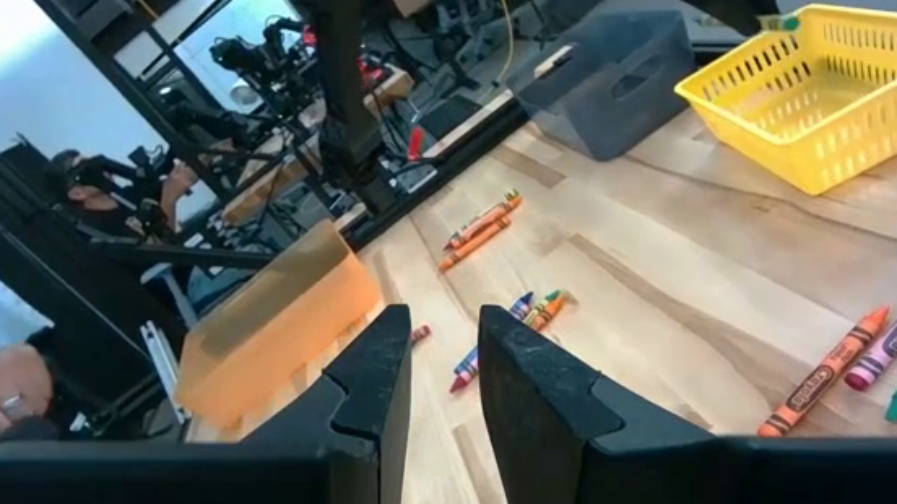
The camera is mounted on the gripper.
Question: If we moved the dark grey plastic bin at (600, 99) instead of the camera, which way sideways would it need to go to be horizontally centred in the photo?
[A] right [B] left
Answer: B

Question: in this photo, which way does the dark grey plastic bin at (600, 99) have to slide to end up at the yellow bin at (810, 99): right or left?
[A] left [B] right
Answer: B

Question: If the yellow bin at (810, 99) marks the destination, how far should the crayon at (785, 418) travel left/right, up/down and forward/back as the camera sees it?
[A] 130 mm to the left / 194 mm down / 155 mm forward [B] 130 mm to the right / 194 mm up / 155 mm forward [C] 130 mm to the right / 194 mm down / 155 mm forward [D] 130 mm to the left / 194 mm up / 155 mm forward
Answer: B

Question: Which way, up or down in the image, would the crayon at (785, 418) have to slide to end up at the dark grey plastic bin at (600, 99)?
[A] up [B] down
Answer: A

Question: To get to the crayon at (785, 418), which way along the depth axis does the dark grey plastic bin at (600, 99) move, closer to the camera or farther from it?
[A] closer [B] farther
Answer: A

